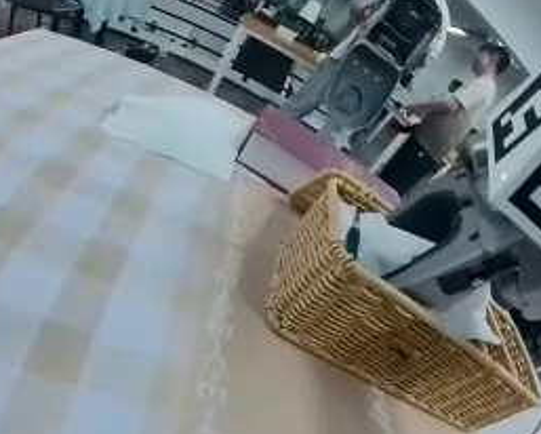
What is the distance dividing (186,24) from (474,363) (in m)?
3.555

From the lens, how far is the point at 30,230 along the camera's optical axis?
0.610 feet

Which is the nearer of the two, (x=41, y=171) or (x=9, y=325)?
(x=9, y=325)

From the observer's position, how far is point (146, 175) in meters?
0.297

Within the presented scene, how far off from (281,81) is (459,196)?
3.305 m

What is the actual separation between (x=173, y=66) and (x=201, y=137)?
296.1 centimetres

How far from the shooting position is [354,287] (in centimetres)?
19.7

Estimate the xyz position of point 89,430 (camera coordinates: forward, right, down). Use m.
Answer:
(0.116, -0.090, 0.100)

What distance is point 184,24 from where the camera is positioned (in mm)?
2984

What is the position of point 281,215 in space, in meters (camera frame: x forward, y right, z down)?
(0.372, 0.012, -0.002)

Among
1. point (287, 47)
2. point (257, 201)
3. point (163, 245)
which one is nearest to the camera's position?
point (163, 245)

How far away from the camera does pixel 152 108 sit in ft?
1.292

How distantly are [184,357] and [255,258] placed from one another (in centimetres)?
12.9

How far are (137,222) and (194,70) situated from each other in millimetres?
3272

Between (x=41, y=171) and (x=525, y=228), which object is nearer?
(x=525, y=228)

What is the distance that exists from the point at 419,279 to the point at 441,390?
4.96 inches

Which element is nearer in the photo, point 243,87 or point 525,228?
point 525,228

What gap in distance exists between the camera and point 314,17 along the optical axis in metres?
2.511

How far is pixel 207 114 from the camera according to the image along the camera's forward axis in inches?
17.14

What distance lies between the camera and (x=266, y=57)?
10.203ft

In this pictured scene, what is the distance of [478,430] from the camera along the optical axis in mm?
294

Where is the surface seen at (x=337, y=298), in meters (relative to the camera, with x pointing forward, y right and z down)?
(0.204, 0.045, 0.052)

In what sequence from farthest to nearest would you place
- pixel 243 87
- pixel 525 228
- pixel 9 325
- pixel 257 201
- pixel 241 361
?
1. pixel 243 87
2. pixel 257 201
3. pixel 241 361
4. pixel 525 228
5. pixel 9 325
